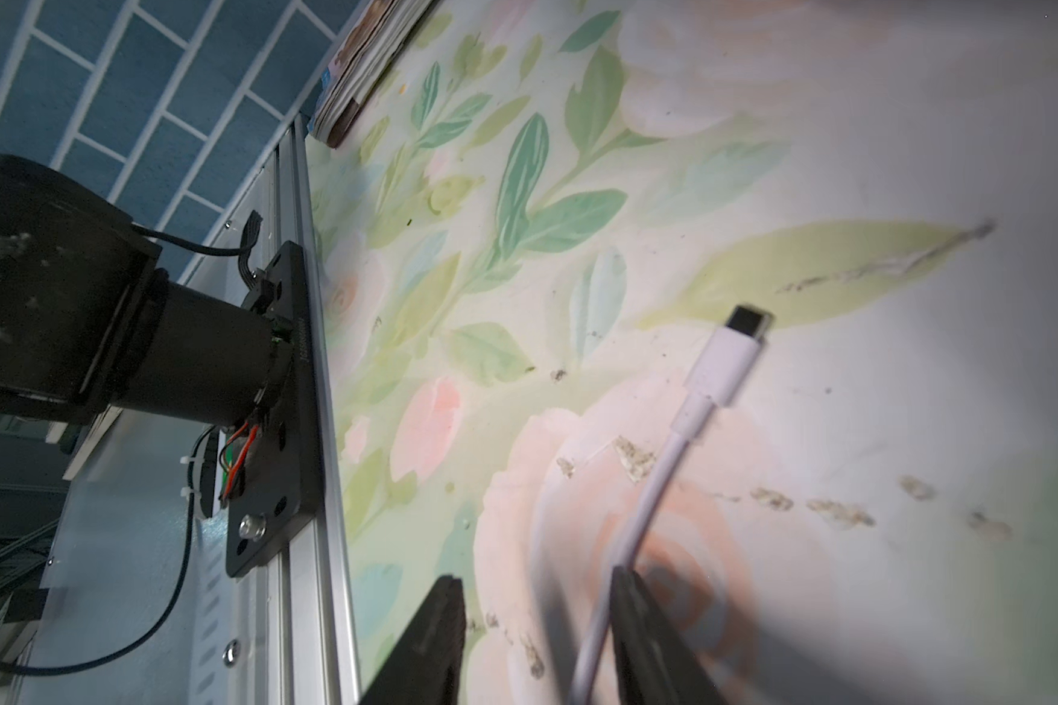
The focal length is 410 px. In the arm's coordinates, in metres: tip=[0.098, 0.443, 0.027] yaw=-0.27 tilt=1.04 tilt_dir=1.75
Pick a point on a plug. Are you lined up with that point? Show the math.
Plug: pixel (724, 357)
Spot straight below the gripper: (567, 585)
Error right in the image ≈ 0.048 m
Error up in the image ≈ 0.049 m
Image right, in the arm's axes = (cos(yaw), sin(yaw)) = (cos(-0.27), sin(-0.27)) = (0.964, -0.267)
Image up, in the arm's axes = (-sin(yaw), cos(yaw)) = (0.267, 0.964)
Move = error right × image right + error up × image up = 0.048 × (0.964, -0.267) + 0.049 × (0.267, 0.964) = (0.059, 0.034) m
Goal = tip + move = (0.098, 0.443) + (0.059, 0.034) = (0.157, 0.477) m
Distance to move = √(0.059² + 0.034²) = 0.068 m
Lined up (within 0.02 m)? 0.068 ≥ 0.02, so no
